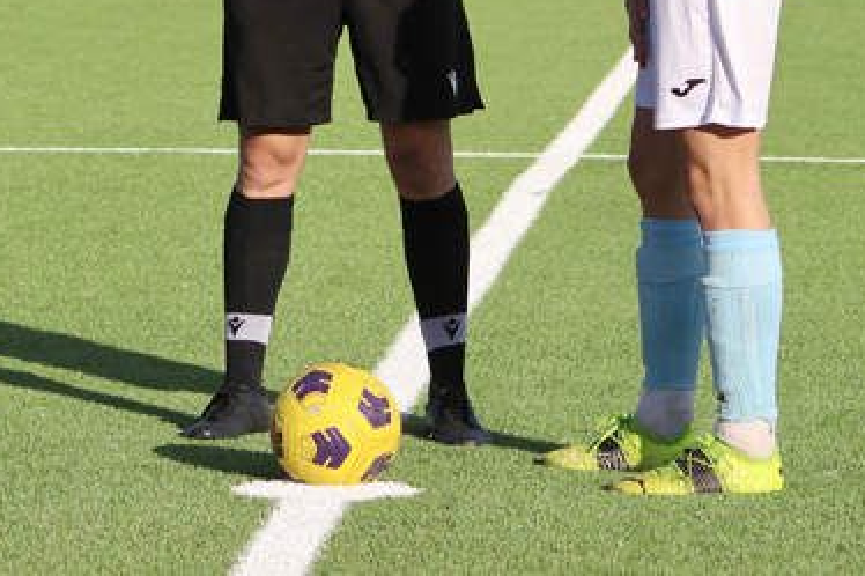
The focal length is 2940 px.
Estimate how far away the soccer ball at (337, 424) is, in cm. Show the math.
Opposite edges: (271, 427), (402, 427)
True span ~ 25.5 cm
Span in pixels = 402 - 271 = 131 px
Depth = focal length * true span / span in pixels = 2940 * 25.5 / 131 = 572.3 cm
